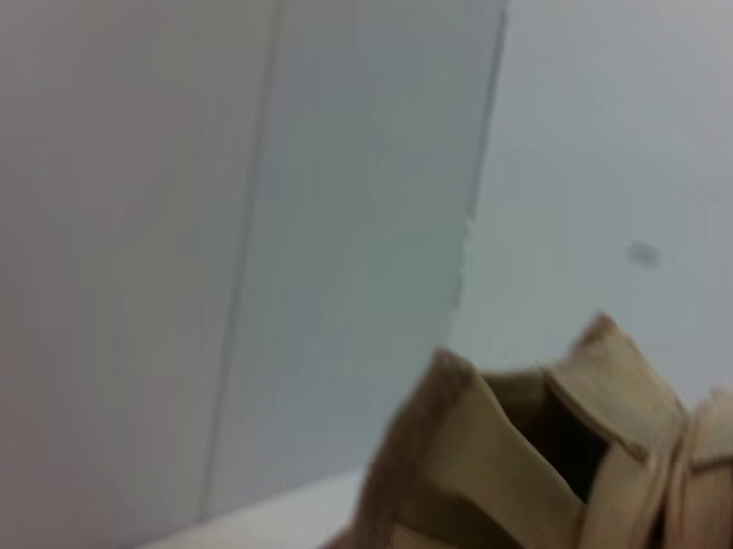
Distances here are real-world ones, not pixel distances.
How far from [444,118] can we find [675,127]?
0.234 meters

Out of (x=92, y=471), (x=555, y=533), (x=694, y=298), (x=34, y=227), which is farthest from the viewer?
(x=694, y=298)

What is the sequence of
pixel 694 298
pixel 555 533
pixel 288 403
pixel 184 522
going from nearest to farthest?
pixel 555 533 → pixel 184 522 → pixel 288 403 → pixel 694 298

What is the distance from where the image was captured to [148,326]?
0.550m

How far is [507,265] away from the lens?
935mm

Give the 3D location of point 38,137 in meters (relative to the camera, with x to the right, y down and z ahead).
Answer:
(-0.179, -0.075, 0.454)

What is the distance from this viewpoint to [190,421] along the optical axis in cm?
60.2

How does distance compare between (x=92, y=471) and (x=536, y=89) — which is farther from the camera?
(x=536, y=89)

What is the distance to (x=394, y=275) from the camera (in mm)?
826

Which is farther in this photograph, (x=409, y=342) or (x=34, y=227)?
(x=409, y=342)

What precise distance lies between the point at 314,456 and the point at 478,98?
429 mm

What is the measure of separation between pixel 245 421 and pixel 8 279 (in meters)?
0.254

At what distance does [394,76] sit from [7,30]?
391 millimetres

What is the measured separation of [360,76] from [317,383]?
27.3 centimetres

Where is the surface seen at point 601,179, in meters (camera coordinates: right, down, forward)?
(0.250, -0.102, 0.883)

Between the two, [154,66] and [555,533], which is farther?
[154,66]

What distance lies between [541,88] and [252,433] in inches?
19.95

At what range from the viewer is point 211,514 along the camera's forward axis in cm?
64.0

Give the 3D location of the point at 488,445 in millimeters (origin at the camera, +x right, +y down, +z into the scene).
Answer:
(34, 47, 227)

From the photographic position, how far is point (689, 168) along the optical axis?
0.838 metres

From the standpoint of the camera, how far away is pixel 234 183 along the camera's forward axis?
0.596m

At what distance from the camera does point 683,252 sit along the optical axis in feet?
2.754

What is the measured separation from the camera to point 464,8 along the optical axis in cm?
84.4
